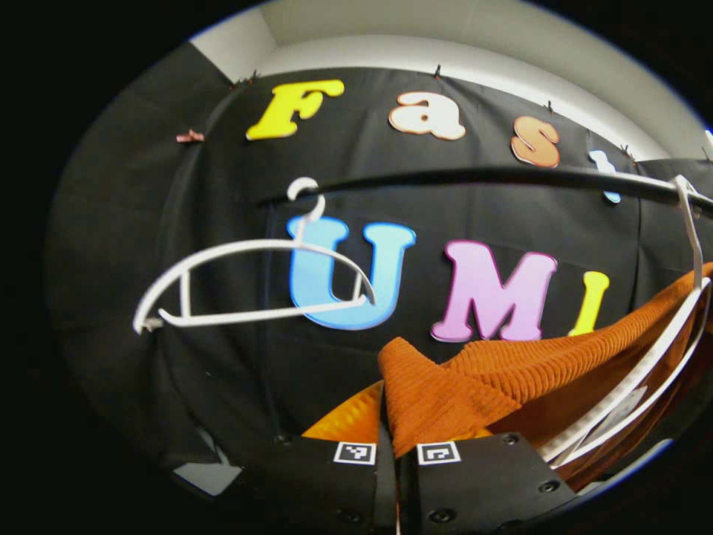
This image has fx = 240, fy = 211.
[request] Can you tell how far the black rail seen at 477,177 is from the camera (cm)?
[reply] 15cm
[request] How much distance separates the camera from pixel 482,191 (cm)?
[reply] 58cm
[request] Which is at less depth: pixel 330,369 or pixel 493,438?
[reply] pixel 493,438
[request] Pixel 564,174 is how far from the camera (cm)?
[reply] 10cm
